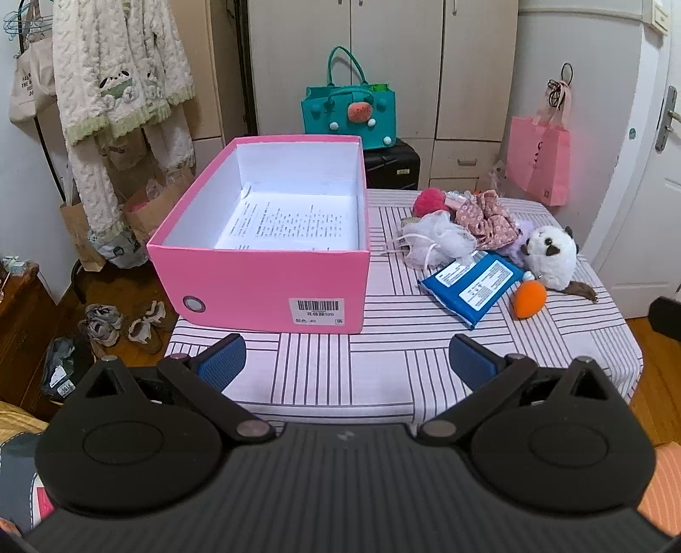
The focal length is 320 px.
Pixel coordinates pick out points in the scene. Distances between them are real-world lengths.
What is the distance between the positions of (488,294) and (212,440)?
349 mm

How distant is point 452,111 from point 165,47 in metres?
1.115

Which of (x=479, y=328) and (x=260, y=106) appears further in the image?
(x=260, y=106)

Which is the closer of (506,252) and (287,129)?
(506,252)

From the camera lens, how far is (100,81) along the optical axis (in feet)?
1.840

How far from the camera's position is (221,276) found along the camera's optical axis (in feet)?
0.869

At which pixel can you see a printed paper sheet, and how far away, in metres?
(293, 223), 0.463 metres

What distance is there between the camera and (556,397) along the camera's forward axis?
6.2cm

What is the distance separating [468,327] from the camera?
0.324m

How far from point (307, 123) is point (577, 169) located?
35.04 inches

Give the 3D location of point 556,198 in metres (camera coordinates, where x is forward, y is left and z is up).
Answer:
(0.870, -0.703, 0.215)

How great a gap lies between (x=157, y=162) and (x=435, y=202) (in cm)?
112.7

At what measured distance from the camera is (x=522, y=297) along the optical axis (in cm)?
32.3

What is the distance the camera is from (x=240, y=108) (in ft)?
4.079

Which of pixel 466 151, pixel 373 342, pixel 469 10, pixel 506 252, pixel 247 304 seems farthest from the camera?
pixel 466 151

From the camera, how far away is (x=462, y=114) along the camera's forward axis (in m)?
1.145

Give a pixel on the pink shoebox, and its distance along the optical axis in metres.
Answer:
[264,280], 0.266 metres

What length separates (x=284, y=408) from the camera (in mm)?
255

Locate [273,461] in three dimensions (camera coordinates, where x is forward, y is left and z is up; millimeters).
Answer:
(47, 12, -35)

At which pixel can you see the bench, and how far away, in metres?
(383, 374), 0.283 metres
